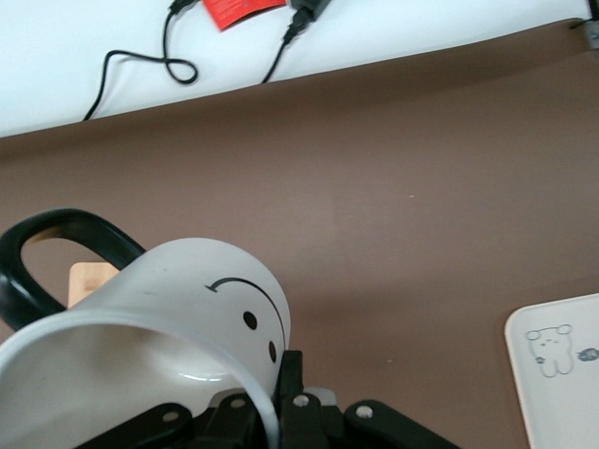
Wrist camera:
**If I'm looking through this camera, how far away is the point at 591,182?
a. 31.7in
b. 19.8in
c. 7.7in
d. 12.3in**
b.

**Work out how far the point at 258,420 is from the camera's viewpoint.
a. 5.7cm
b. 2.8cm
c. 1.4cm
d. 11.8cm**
d.

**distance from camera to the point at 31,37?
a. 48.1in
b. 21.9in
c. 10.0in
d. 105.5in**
b.

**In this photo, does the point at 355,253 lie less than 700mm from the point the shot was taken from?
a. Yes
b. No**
a.

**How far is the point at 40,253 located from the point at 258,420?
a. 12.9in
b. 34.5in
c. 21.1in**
c.

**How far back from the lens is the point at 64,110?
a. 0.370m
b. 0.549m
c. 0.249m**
b.

